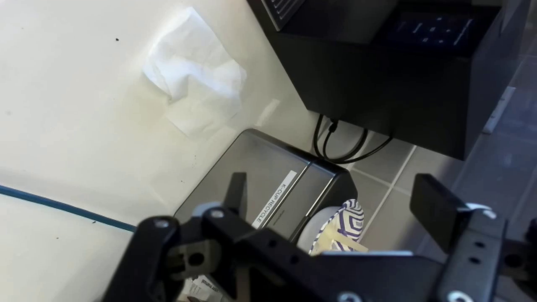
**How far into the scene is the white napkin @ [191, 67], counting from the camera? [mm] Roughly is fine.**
442 mm

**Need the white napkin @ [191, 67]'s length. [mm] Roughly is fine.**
170 mm

